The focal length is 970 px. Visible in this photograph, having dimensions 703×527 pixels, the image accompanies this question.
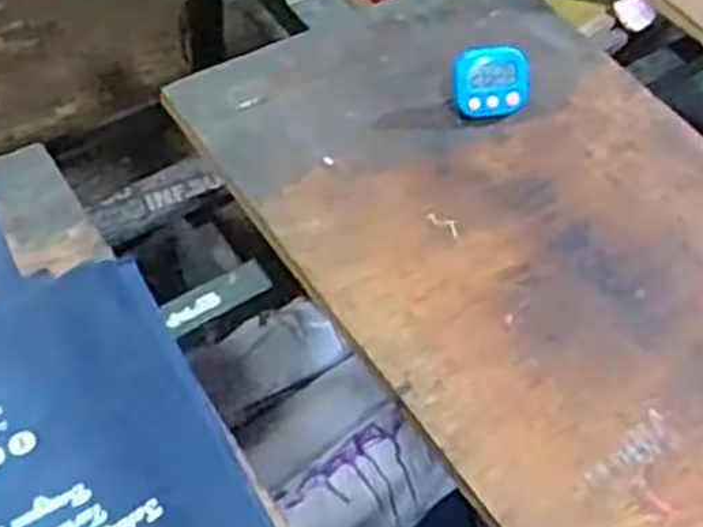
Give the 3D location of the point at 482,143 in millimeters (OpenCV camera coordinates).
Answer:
(118, -107, 858)

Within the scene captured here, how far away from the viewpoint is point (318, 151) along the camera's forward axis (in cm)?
84.4

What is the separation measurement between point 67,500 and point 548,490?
31.8 cm

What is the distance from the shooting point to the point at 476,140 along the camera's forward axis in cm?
85.9

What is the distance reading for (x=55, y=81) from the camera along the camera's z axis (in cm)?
218.4

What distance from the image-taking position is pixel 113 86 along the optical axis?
2.149 meters

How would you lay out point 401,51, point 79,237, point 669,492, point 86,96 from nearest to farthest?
point 669,492 → point 79,237 → point 401,51 → point 86,96

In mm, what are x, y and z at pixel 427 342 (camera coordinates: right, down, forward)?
(58, 58, 741)

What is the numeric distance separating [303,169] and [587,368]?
0.289 meters

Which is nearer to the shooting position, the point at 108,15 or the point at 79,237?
the point at 79,237

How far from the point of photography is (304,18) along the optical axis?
3.195 ft

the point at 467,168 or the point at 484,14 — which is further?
the point at 484,14

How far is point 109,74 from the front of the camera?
2157mm

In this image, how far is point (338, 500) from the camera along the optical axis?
139.1 centimetres

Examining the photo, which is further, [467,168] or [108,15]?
[108,15]

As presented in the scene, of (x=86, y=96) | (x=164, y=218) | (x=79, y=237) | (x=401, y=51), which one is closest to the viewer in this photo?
(x=79, y=237)

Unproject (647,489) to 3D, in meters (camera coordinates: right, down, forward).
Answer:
(0.210, 0.159, 0.695)

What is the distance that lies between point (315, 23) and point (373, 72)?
0.104 m

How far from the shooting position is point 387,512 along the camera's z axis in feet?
4.634

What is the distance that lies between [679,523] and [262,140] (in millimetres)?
446

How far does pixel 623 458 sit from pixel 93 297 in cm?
40.1

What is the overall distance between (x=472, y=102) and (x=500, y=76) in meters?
0.035

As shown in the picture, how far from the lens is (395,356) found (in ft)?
2.406
